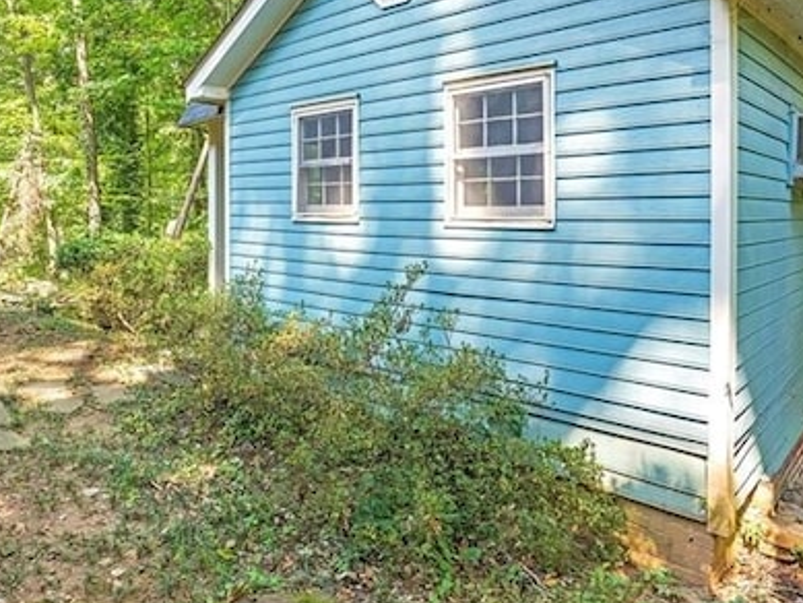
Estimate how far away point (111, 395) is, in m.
6.08
